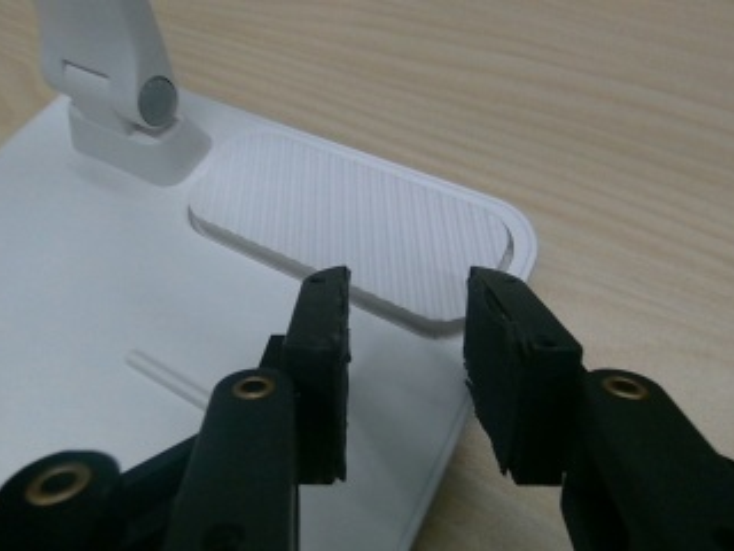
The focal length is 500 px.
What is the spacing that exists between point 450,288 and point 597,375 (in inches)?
1.97

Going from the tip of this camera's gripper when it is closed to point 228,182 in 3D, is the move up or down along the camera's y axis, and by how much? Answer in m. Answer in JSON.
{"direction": "up", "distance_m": 0.035}

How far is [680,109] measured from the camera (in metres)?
0.176

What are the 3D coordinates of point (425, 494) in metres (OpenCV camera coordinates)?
(0.012, 0.047, 0.105)

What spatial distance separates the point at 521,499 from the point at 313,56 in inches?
6.92

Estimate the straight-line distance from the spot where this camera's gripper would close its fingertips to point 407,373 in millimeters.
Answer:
14

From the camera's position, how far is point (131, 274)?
131mm

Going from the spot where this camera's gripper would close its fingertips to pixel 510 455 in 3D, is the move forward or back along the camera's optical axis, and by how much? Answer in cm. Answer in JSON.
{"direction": "back", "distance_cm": 3.6}

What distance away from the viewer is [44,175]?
15.3 cm

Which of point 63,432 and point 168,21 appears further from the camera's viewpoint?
point 168,21

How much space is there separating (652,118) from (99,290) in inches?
7.32

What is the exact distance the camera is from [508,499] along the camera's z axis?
0.365ft

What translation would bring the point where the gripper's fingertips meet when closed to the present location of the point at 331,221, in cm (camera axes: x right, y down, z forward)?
(-1.7, -2.3, 1.8)

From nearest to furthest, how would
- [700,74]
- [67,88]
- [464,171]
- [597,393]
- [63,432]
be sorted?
[597,393]
[63,432]
[67,88]
[464,171]
[700,74]

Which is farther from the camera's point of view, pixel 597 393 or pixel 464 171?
pixel 464 171

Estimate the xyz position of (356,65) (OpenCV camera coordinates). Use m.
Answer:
(-0.004, -0.083, 0.198)

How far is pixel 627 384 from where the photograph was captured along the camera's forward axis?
70mm

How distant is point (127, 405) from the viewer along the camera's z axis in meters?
0.114

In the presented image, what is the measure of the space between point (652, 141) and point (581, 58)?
0.048 meters

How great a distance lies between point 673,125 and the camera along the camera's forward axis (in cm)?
17.2

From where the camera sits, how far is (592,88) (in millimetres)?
184

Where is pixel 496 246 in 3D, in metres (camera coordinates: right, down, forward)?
(0.032, -0.007, 0.123)

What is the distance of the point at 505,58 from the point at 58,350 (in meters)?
0.183

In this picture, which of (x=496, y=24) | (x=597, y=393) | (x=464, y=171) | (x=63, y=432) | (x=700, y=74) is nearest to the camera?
(x=597, y=393)

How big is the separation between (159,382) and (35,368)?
1.27 inches

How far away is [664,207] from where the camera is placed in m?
0.153
